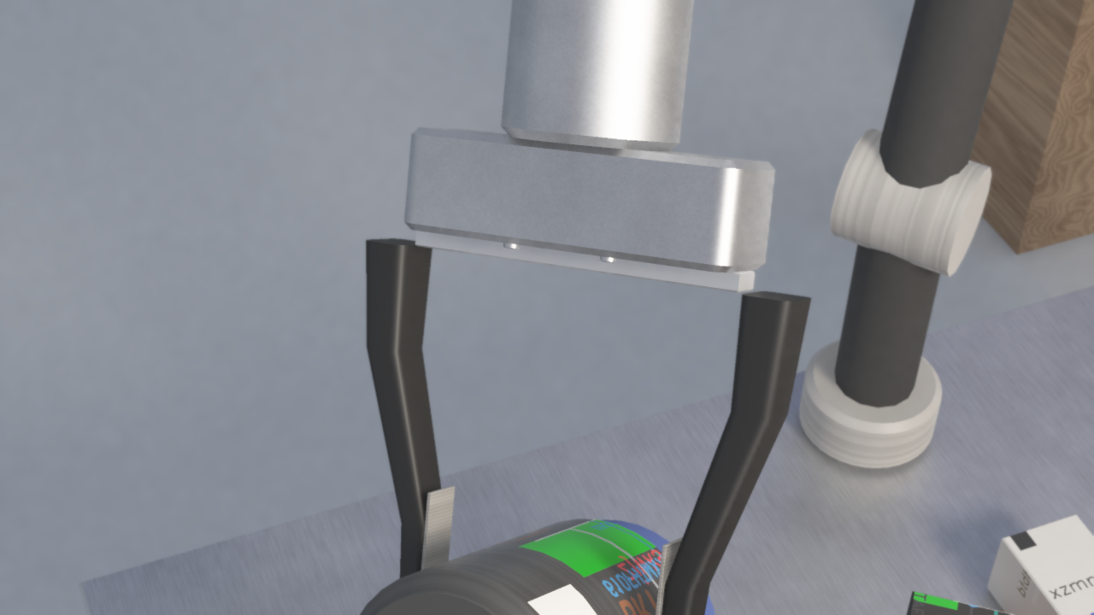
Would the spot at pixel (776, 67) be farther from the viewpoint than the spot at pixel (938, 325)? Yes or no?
Yes
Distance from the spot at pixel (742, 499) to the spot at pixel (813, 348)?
I get 1.55 meters.
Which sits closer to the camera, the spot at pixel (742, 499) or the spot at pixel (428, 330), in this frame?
The spot at pixel (742, 499), I think.
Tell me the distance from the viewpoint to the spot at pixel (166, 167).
That's 2.29 meters.
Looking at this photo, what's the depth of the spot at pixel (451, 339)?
Estimated at 2.06 meters.
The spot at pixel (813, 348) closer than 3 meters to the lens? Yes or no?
Yes
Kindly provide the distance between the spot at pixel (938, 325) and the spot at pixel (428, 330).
Around 0.61 meters, point to point.
